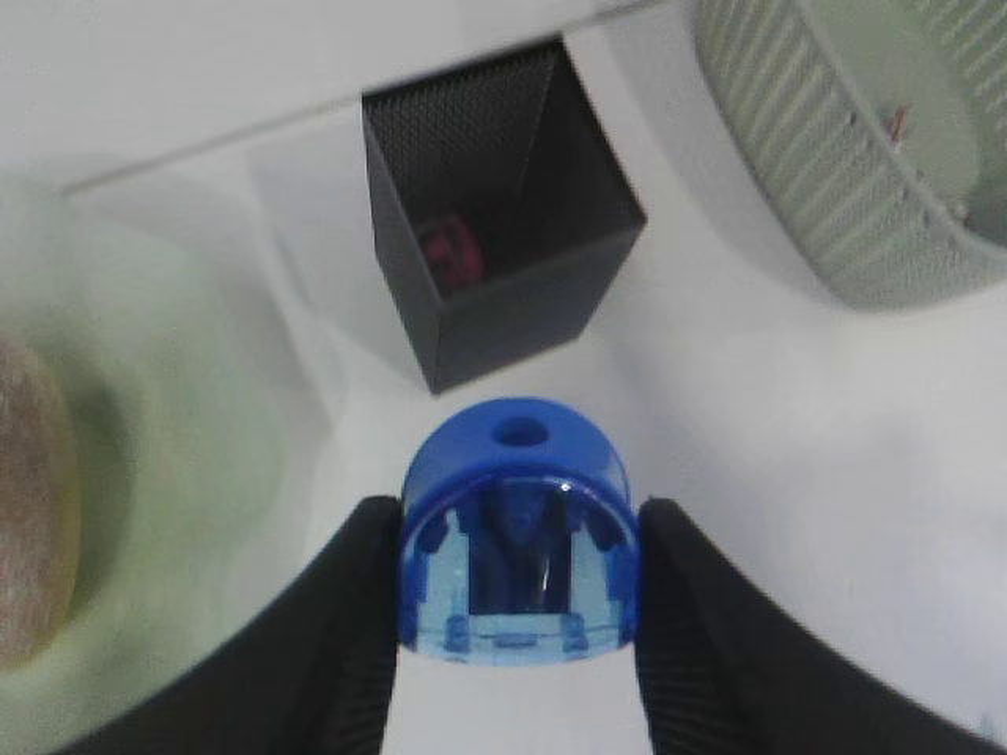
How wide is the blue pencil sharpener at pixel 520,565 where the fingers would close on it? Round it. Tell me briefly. The blue pencil sharpener at pixel 520,565 is approximately 3cm in width.
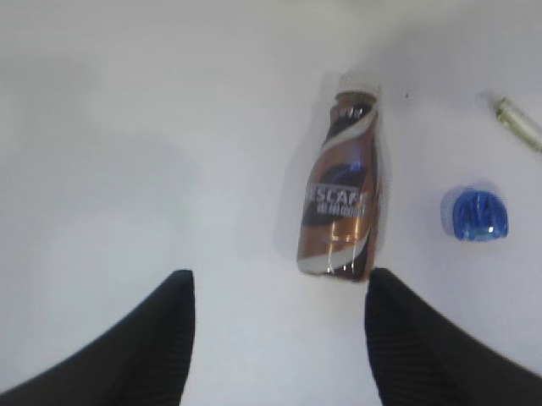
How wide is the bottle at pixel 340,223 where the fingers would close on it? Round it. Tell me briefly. The bottle at pixel 340,223 is approximately 5cm in width.
